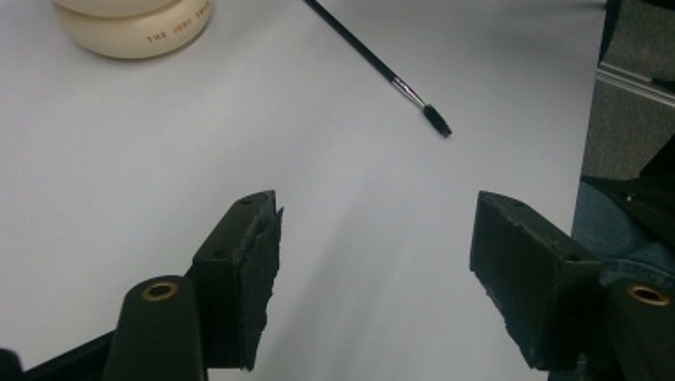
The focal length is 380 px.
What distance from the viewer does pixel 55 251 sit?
201 millimetres

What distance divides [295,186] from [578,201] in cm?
28.1

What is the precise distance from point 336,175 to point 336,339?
0.09 metres

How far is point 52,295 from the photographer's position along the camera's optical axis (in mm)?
191

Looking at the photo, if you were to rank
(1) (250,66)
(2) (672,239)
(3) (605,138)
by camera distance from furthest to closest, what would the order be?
(3) (605,138)
(2) (672,239)
(1) (250,66)

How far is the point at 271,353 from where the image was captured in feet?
0.60

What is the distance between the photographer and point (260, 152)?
237 millimetres

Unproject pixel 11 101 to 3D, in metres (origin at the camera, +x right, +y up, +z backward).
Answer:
(-0.206, 0.056, -0.244)

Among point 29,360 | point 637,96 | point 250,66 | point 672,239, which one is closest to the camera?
point 29,360

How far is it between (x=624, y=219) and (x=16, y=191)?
0.46m

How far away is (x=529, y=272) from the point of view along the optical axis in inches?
3.09

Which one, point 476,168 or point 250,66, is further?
point 250,66

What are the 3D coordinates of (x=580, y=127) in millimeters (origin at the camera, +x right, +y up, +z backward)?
(169, 44, -263)

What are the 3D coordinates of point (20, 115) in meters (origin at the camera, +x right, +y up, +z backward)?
(-0.196, 0.047, -0.240)

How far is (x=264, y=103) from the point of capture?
25.6 cm

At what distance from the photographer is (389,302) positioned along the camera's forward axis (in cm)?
19.9

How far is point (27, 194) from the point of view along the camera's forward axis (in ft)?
0.70

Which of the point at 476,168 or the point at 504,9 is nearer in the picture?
the point at 476,168

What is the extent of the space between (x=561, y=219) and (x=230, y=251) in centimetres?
22.0

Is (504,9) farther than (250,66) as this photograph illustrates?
Yes

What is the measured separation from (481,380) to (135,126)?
0.24m

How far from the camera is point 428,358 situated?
0.613 feet
